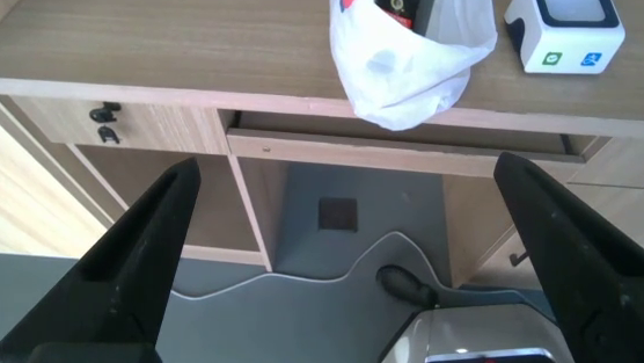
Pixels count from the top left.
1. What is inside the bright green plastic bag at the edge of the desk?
The plastic bag at the edge of the desk is white, not bright green.
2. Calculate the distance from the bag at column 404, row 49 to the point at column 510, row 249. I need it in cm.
56.1 centimetres.
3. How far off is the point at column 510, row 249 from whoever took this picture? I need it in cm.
74.3 centimetres.
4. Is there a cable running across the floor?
Yes, there is.
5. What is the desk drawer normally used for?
A desk drawer is normally used for storing small items.
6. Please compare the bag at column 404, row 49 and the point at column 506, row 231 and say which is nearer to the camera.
The bag at column 404, row 49.
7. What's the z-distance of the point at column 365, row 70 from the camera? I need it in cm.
35.0 centimetres.
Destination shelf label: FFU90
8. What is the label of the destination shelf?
The destination shelf label is FFU90.
